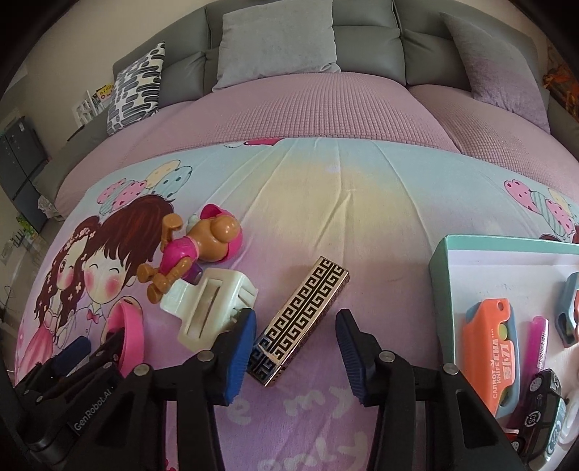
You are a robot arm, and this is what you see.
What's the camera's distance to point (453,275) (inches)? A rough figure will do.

5in or so.

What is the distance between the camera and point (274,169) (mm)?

Roughly 212mm.

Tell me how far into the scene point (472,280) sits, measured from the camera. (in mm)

Close to 115mm.

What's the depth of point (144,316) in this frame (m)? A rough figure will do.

Maybe 0.14m.

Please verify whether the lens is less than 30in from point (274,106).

Yes

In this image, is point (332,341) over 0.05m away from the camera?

Yes

